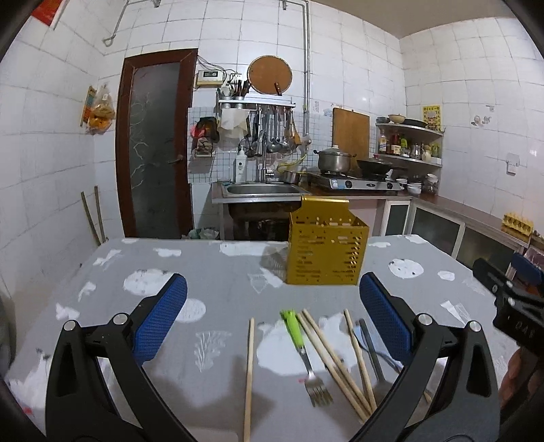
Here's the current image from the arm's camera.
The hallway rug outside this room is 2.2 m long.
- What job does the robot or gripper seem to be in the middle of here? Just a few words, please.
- Sorting utensils into a caddy
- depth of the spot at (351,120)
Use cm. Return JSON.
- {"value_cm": 170}
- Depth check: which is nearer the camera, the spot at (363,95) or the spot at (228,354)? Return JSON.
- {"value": "spot at (228,354)"}
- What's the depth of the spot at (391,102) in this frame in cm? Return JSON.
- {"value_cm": 178}
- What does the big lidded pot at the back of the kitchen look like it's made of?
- The lidded pot looks like it's made of metal.
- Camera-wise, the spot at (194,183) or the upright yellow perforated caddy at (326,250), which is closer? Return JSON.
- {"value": "upright yellow perforated caddy at (326,250)"}
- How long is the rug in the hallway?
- The hallway rug is 2.2 m long.
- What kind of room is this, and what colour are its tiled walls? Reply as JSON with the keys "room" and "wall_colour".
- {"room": "kitchen", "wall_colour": "white"}
